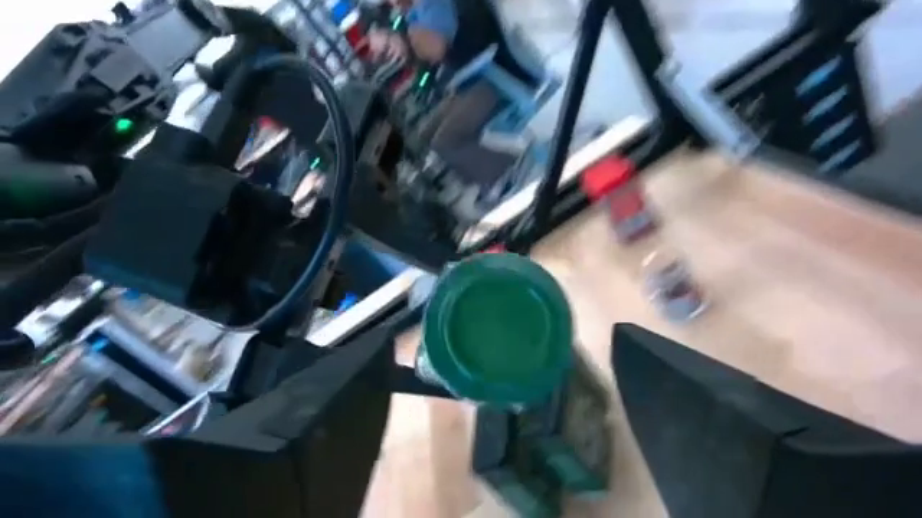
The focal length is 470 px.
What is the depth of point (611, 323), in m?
0.465
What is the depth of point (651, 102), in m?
0.616
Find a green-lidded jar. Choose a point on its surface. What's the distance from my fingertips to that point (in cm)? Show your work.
Where the fingertips would meet: at (507, 344), depth ≈ 11.0 cm
Green-lidded jar: at (497, 318), depth ≈ 13.3 cm
Ahead = object depth - fingertip depth = 13.3 - 11.0 = 2.3 cm
Right of the fingertips ≈ 0.0 cm
Down from the fingertips ≈ -0.3 cm
Straight-line distance = sqrt(ahead^2 + right^2 + down^2) = sqrt(2.3^2 + 0.0^2 + (-0.3)^2) = 2.3 cm
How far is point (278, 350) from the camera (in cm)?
18.8
